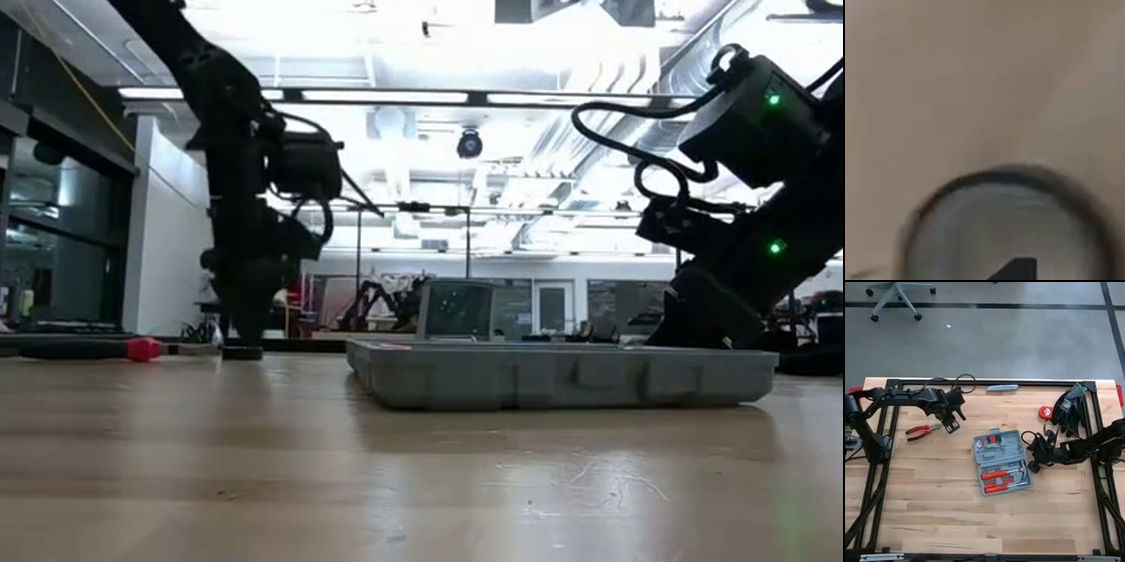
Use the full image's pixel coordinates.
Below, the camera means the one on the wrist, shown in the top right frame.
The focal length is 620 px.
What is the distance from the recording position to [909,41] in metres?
0.13

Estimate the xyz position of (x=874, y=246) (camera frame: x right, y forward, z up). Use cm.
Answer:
(-2.3, 13.5, -2.3)

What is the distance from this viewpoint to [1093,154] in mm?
117

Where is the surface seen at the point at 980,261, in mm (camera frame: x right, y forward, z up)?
(-1, 127, -25)

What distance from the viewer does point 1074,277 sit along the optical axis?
0.12 metres

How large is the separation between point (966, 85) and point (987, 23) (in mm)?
13

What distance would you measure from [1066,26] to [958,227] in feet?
0.15

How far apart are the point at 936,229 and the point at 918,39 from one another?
3.8 centimetres

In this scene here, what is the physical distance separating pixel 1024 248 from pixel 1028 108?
2.8 cm

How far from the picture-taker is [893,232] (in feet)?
0.44

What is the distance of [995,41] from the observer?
12.1 cm

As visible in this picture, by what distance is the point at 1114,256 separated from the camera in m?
0.12

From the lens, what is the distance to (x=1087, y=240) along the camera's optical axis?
4.69 inches

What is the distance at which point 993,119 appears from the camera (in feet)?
0.40
